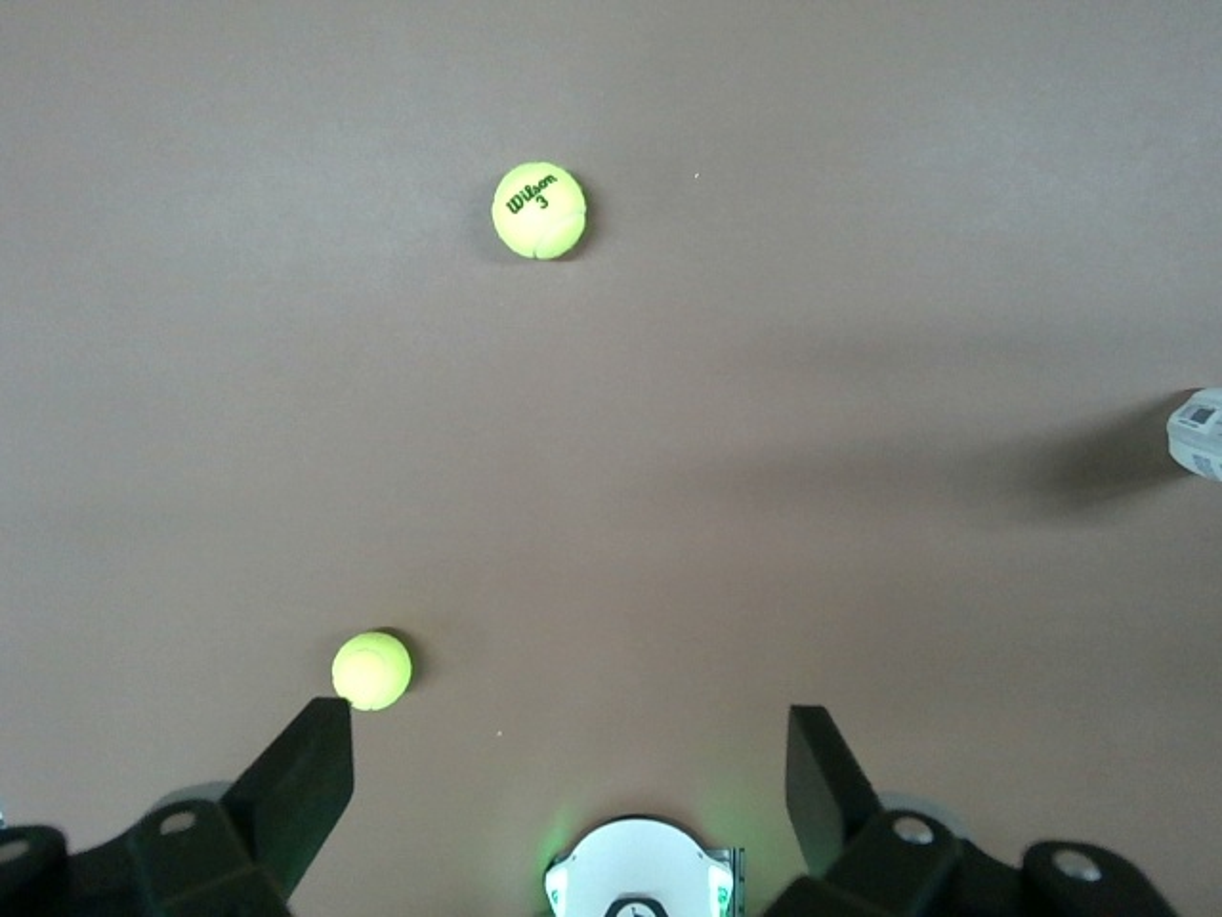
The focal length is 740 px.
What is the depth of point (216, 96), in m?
0.56
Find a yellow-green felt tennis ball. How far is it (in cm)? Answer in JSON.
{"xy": [371, 669], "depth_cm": 64.0}
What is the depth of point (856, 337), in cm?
60.3
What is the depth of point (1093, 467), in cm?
62.6
